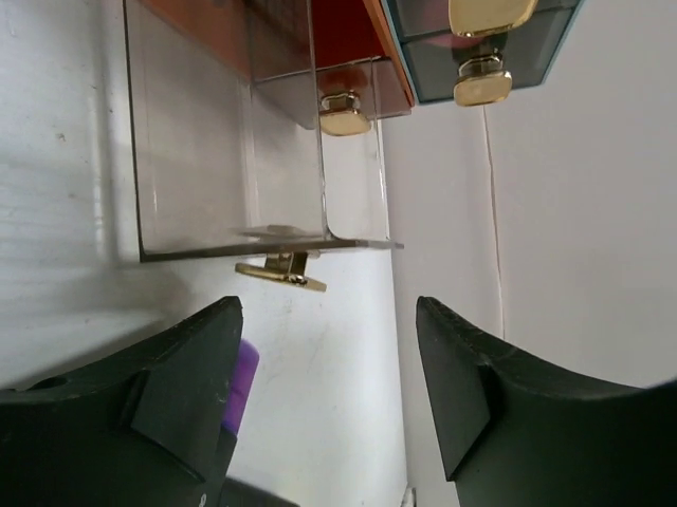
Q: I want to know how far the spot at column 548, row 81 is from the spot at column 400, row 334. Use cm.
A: 38.4 cm.
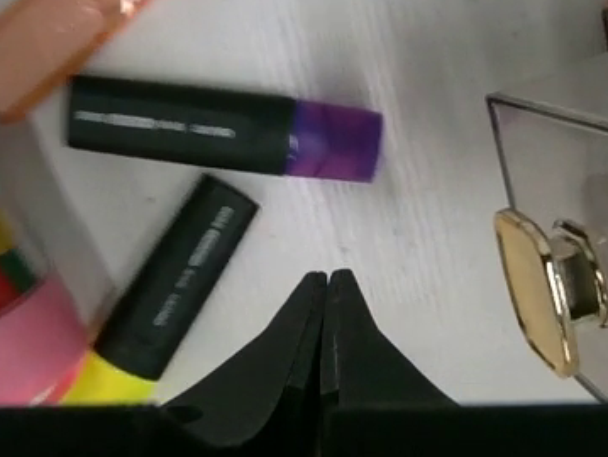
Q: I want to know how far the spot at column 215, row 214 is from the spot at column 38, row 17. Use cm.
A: 8.2 cm.
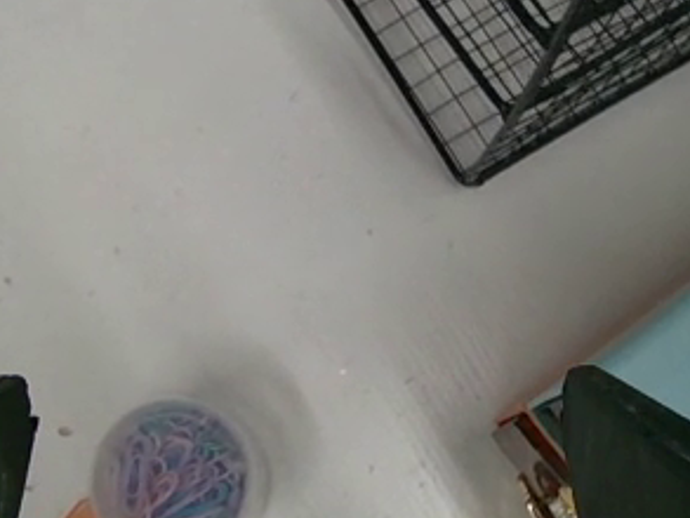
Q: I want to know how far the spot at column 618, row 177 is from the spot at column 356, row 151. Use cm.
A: 11.3 cm.
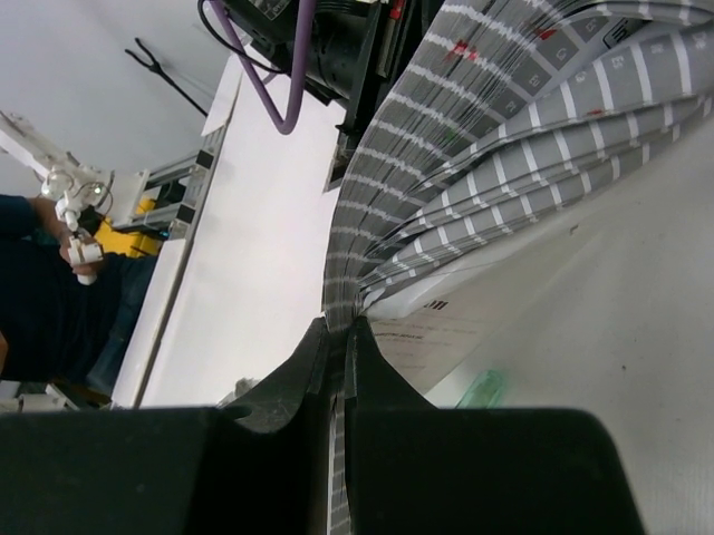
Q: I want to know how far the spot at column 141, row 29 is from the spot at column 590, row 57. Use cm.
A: 114.6 cm.
